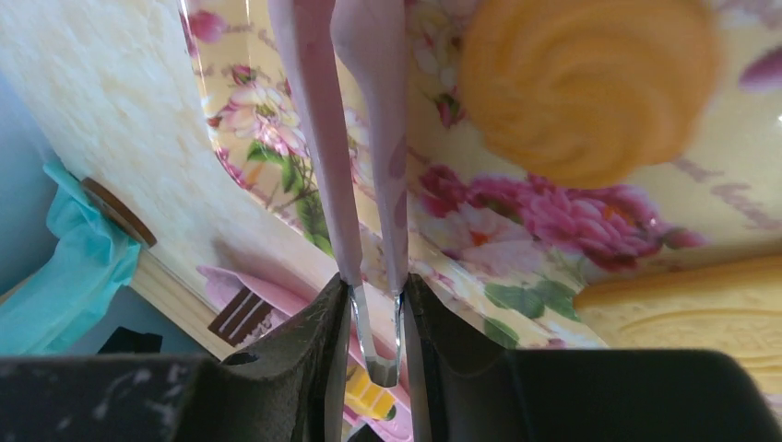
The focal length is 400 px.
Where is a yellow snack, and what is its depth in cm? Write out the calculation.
Pixel: (587, 73)
Endpoints: (460, 93), (711, 93)
Size in the image = 711 - 460 = 251 px
Real size ~ 4.5 cm
Depth = focal length * real size / size in the image = 400 * 4.5 / 251 = 7.2 cm
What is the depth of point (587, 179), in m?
0.086
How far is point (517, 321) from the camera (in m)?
0.147
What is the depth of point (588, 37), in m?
0.067
